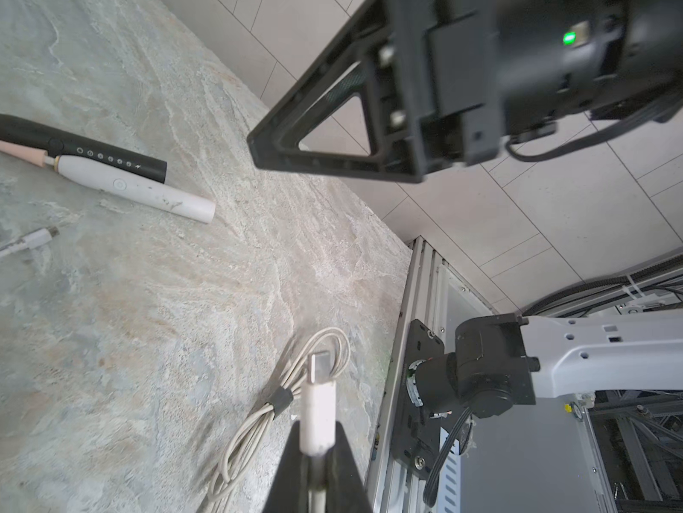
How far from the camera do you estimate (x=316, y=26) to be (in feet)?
1.484

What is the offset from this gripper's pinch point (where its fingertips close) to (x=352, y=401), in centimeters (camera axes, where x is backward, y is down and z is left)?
(-22.7, 10.0, -1.8)

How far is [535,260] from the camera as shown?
22.41 inches

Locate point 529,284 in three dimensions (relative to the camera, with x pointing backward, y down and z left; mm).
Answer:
(-600, 55, -372)

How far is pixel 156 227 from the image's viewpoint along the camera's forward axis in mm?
273

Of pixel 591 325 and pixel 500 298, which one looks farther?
pixel 500 298

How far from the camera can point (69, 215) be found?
9.08 inches

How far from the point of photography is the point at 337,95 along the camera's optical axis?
143 mm

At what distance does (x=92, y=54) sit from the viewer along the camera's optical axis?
1.058ft

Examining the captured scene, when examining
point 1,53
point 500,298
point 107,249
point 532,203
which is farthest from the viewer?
point 500,298

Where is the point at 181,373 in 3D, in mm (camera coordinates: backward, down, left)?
(-227, 92, 136)

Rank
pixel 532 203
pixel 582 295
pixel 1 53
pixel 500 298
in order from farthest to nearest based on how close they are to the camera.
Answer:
1. pixel 500 298
2. pixel 582 295
3. pixel 532 203
4. pixel 1 53

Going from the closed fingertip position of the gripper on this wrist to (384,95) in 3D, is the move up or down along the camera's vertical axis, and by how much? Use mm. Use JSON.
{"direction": "up", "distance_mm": 118}

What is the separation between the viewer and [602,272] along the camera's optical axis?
54.8 cm

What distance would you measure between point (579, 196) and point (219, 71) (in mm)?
606

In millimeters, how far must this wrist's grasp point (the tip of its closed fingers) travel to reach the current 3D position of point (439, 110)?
122

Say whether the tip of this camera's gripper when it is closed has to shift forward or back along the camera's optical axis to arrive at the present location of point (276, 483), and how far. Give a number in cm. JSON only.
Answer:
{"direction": "back", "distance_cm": 2.9}

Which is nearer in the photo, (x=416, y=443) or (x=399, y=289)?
(x=416, y=443)

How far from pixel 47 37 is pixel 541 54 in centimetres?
46.0

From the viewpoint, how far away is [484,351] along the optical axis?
0.310 meters

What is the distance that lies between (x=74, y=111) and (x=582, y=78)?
1.337 ft

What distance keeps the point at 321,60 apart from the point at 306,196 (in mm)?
315

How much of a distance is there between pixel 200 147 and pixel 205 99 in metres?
0.094

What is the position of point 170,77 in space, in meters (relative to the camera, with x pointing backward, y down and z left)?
(-0.383, -0.228, 0.234)

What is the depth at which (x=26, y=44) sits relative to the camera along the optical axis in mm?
279

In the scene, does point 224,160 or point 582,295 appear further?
point 582,295

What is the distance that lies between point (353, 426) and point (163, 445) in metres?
0.185
